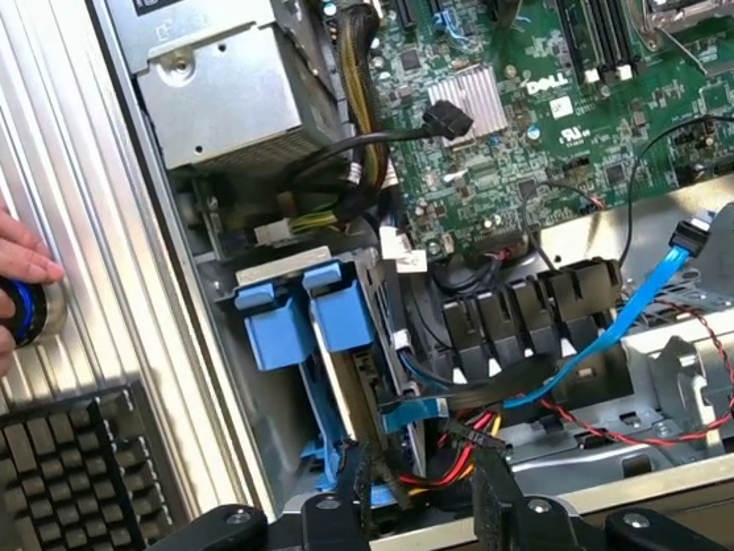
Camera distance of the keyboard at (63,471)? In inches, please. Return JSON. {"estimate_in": 15.8}
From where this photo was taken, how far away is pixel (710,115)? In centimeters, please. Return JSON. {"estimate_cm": 31.7}
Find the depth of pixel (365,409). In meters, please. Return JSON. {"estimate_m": 0.245}
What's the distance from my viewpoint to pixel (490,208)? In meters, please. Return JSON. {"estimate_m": 0.357}
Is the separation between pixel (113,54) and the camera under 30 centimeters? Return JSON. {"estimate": true}
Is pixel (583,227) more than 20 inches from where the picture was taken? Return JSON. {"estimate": false}
